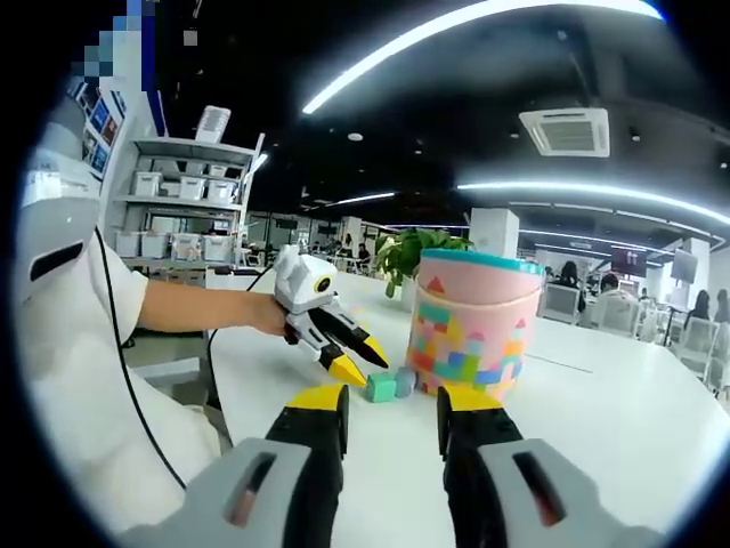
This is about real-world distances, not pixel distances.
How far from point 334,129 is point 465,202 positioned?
11.688ft

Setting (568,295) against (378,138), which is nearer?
(568,295)

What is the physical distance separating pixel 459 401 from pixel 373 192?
586.1 cm

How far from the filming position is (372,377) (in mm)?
289

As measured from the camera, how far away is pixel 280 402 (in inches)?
9.44

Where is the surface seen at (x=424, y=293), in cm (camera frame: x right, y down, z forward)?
(5.7, 2.1, 32.9)

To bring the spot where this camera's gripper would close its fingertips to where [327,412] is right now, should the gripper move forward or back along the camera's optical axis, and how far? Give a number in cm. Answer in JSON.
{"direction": "back", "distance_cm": 4.4}

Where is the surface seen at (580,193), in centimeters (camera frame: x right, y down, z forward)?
(369.5, -161.0, 316.7)

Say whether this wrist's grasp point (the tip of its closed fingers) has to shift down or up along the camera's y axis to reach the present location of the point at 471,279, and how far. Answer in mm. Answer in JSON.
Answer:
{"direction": "up", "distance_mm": 55}

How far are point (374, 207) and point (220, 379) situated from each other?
19.060 feet

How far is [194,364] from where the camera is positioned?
34.4 centimetres

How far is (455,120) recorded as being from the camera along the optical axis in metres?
2.319

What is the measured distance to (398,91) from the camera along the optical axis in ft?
6.572

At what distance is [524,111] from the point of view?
1.615 metres

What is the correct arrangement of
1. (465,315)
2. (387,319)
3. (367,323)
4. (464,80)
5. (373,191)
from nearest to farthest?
(465,315)
(367,323)
(387,319)
(464,80)
(373,191)

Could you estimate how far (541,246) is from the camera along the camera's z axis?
5.170m

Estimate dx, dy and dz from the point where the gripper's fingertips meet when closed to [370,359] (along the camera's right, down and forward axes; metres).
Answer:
(-0.031, 0.057, 0.196)

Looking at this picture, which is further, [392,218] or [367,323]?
[392,218]

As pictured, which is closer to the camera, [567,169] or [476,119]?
[476,119]

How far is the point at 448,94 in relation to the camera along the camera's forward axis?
1.875 metres

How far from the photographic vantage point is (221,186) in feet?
6.025

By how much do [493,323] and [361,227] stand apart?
5.840m

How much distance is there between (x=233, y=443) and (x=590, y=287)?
673.2 centimetres

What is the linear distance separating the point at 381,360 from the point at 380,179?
4958 mm

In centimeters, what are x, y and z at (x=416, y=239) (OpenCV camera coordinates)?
(10.0, -12.1, 71.9)

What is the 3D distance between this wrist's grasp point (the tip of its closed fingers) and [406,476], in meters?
0.121

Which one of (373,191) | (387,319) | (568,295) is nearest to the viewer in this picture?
(387,319)
